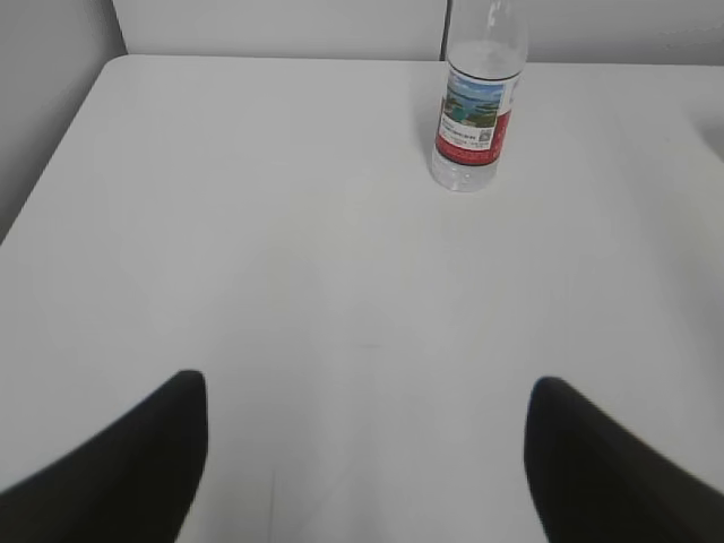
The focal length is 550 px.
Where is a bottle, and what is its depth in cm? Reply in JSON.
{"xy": [489, 31], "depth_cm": 42.2}
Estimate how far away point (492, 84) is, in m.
0.45
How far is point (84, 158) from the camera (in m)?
0.56
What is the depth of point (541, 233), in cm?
49.8
